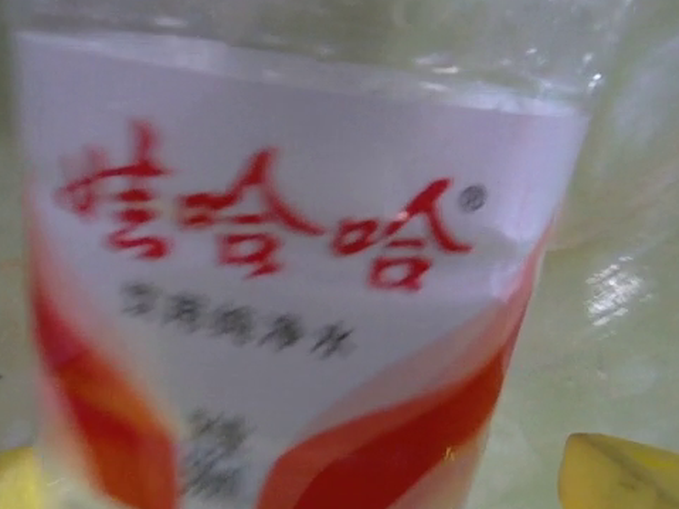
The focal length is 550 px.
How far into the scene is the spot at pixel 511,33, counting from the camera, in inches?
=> About 3.8 in.
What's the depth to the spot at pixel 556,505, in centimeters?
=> About 13.1 cm.
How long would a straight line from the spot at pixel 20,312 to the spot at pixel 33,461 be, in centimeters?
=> About 5.2 cm.
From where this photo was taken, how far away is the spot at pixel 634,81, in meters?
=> About 0.098 m.
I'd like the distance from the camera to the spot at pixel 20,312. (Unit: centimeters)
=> About 12.4 cm.
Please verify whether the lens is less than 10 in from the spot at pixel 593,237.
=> Yes.
